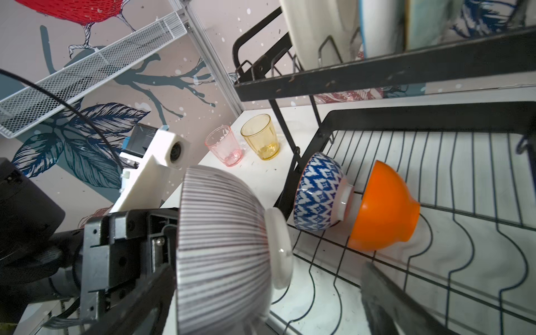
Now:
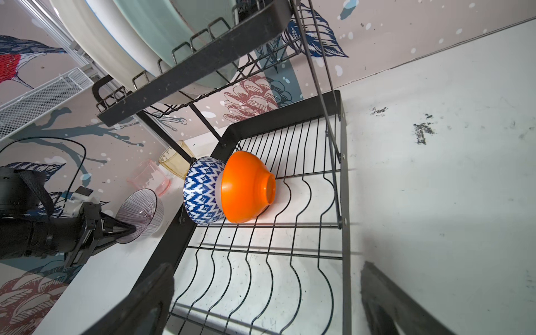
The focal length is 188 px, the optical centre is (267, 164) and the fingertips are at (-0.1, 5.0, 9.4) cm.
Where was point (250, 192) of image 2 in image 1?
[392, 223]
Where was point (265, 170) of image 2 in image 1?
[415, 198]
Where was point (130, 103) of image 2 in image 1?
[300, 83]
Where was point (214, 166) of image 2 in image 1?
[335, 170]
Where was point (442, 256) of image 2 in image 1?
out of view
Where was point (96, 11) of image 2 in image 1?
out of view
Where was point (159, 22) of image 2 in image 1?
out of view
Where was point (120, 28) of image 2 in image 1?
out of view
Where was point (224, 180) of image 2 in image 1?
[365, 199]
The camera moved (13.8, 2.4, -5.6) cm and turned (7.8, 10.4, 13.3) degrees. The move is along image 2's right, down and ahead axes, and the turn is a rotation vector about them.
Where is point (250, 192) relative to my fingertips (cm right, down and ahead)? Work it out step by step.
In image 1: (392, 223)
Lens distortion: small
Corrected for the turn = (392, 223) rotated by (-7.8, -10.4, -13.3) degrees = (364, 219)
Parallax in x = 364 - 250 = 114 px
Pixels from centre = 364 - 267 = 97 px
Depth = (focal length × move right - pixels from centre × move ahead) / parallax = (188 × 13.8 - 97 × (-5.6)) / 114 = (2594.4 - (-543.2)) / 114 = 3137.6 / 114 = 27.5 cm
Right of the camera ≈ -2.5 cm
Down from the camera ≈ 3.8 cm
Offset = (right, down, depth) - fingertips = (-2.5, 3.8, 27.5) - (-0.1, 5.0, 9.4) = (-2.4, -1.2, 18.1) cm
If I closed now, would that point be between the fingertips? no
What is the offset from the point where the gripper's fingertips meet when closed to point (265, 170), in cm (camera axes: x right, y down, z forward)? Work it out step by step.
In image 1: (415, 198)
Lens distortion: small
Corrected for the turn = (415, 198) rotated by (-7.8, -10.4, -13.3) degrees = (375, 191)
Parallax in x = 375 - 265 = 110 px
Pixels from centre = 375 - 267 = 108 px
Depth = (focal length × move right - pixels from centre × move ahead) / parallax = (188 × 13.8 - 108 × (-5.6)) / 110 = (2594.4 - (-604.8)) / 110 = 3199.2 / 110 = 29.1 cm
Right of the camera = (x - centre x) × depth / focal length = (265 - 267) × 29.1 / 188 = -0.3 cm
Down from the camera = (y - centre y) × depth / focal length = (170 - 164) × 29.1 / 188 = 0.9 cm
Offset = (right, down, depth) - fingertips = (-0.3, 0.9, 29.1) - (-0.1, 5.0, 9.4) = (-0.2, -4.1, 19.7) cm
If I closed now, would that point be between the fingertips? no
